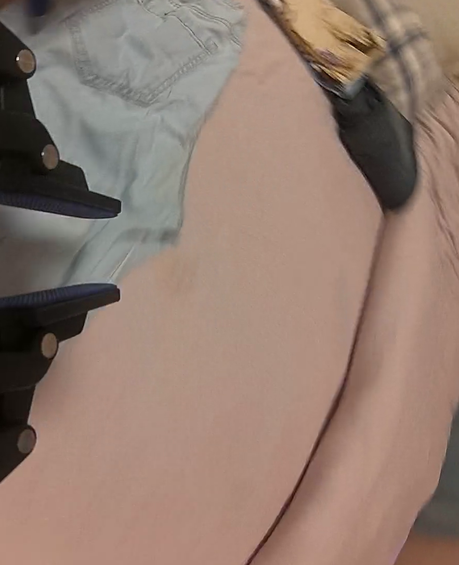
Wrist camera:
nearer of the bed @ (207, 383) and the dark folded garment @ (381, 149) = The bed.
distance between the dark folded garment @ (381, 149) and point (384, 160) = 2 cm.
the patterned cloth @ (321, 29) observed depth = 38 cm.
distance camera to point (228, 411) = 32 cm.
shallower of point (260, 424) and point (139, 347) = Point (139, 347).
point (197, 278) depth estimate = 29 cm.
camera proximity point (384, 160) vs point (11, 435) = Point (11, 435).
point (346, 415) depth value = 36 cm.
